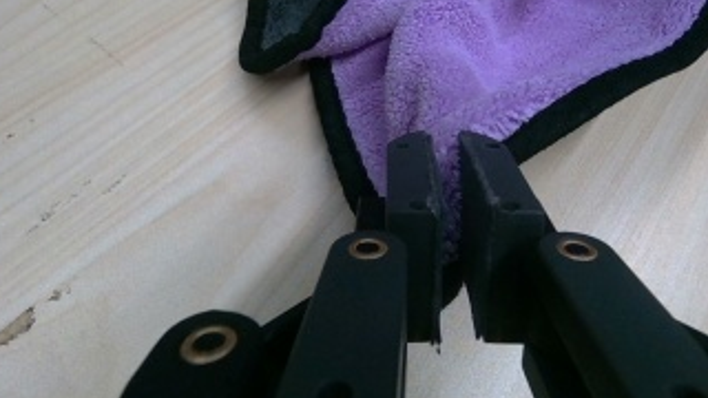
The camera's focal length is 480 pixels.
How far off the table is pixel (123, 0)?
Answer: 0.0 cm
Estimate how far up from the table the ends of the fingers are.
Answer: 5.0 cm
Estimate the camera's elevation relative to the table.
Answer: 15.0 cm
